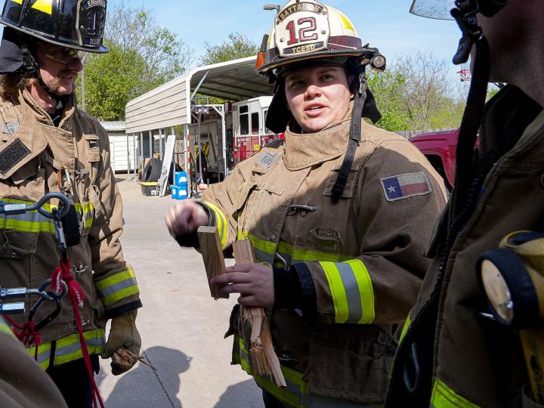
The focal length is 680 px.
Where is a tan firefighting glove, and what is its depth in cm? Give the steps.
Location: (123, 343)
Opposite edges: (118, 375), (127, 312)
Apparent size = sqrt((127 - 118)^2 + (375 - 312)^2) = 64 px
Actual size ≈ 18.0 cm
Depth = focal length * actual size / apparent size = 680 * 18.0 / 64 = 191.2 cm
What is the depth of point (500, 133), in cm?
115.0
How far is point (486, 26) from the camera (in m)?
1.121
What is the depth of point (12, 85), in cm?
186.0
